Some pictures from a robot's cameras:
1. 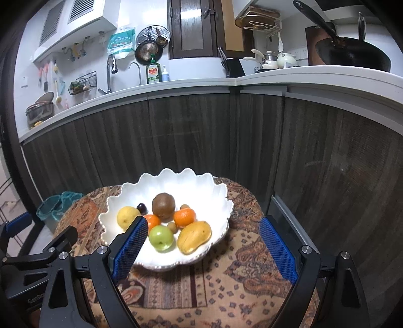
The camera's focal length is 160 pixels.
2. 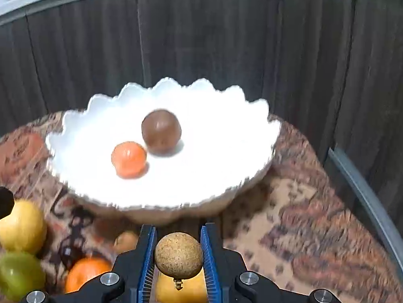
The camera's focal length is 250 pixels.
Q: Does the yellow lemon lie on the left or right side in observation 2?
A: Left
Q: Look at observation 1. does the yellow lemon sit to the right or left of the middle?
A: Left
